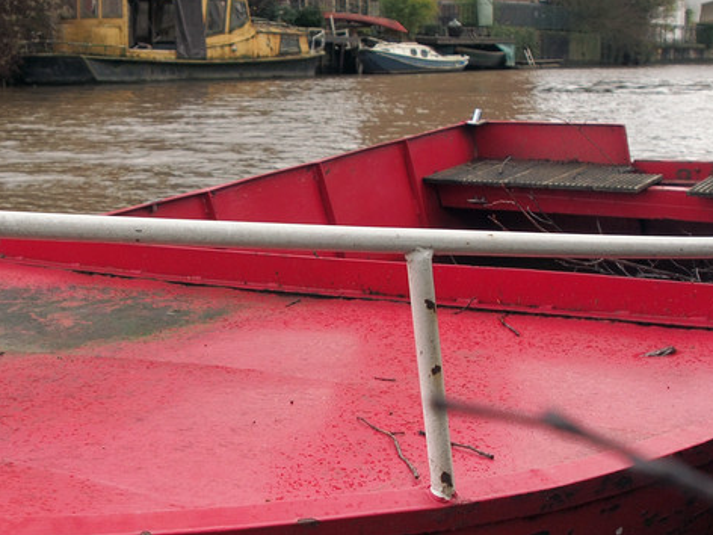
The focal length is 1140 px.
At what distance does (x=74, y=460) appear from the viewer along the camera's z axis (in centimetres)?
256

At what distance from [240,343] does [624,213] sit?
2.99 metres

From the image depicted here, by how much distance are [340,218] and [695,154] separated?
34.3ft

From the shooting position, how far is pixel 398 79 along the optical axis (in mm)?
32356

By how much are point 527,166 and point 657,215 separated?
3.04ft

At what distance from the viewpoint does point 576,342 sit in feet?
12.0

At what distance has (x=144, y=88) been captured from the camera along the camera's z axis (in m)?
24.1

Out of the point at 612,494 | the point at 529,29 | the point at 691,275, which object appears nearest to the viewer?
the point at 612,494

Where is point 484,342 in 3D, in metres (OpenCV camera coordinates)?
(0.39, 0.23, 3.65)

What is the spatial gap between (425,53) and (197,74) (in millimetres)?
10898

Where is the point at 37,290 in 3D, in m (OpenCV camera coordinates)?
(-1.14, 0.08, 3.97)

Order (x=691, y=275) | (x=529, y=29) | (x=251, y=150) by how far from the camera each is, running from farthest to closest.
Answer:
1. (x=529, y=29)
2. (x=251, y=150)
3. (x=691, y=275)

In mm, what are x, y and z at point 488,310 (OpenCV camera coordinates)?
(444, 143, 3972)

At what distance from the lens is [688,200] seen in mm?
5755

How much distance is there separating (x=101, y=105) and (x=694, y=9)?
2530 inches

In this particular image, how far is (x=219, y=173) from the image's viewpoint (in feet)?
38.0

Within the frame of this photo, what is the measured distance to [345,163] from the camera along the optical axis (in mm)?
5592

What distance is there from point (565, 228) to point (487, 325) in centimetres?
256

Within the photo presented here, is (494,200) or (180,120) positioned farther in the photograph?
(180,120)

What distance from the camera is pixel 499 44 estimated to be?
4050cm

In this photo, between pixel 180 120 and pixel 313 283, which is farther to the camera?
pixel 180 120

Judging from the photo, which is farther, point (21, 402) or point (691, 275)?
point (691, 275)

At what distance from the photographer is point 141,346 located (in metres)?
3.45
